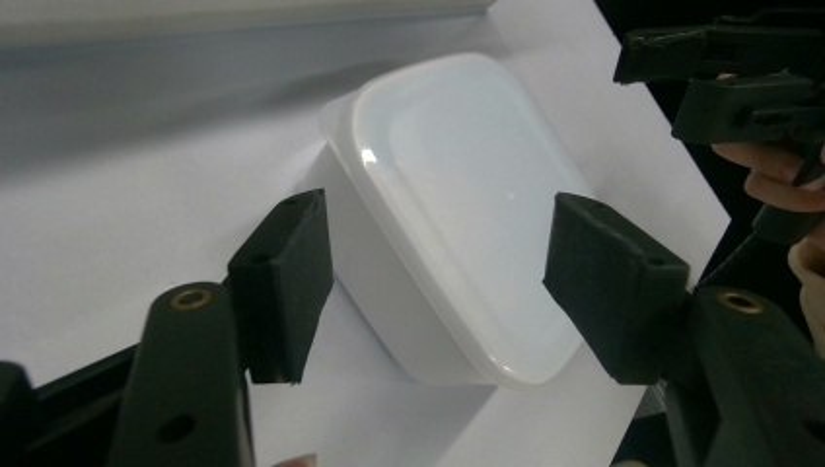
Q1. In this image, is the container at pixel (442, 170) narrower than 70 mm? Answer yes or no.
A1. no

